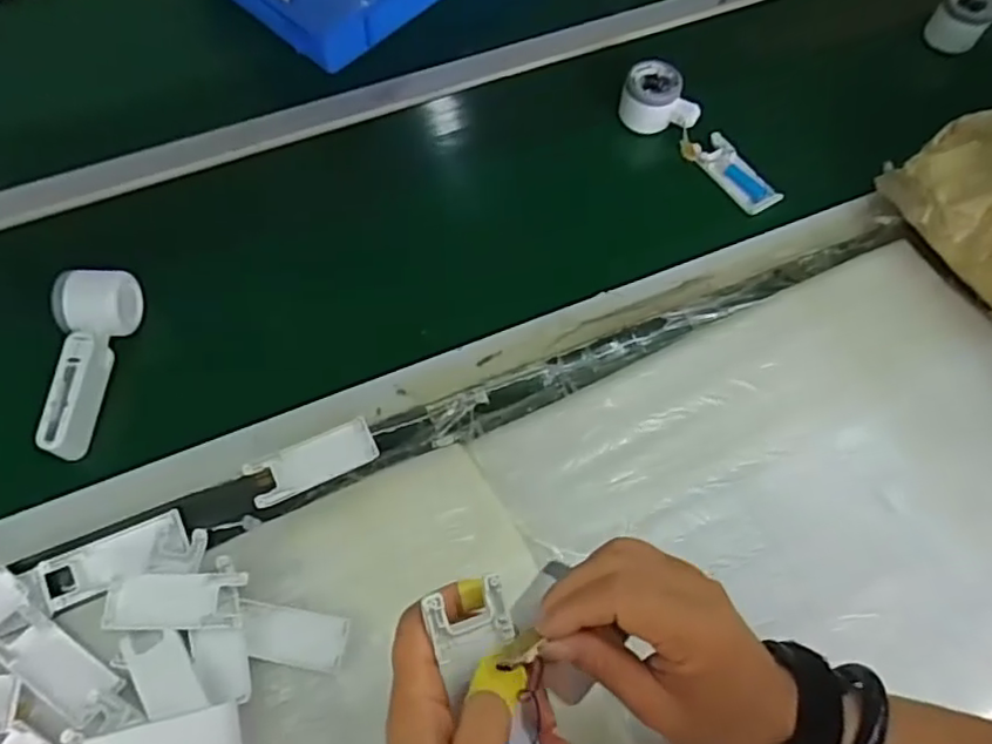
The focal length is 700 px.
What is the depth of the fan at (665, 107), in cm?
73.4
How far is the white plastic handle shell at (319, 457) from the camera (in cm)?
58.5
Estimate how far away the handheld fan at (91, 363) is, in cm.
60.1
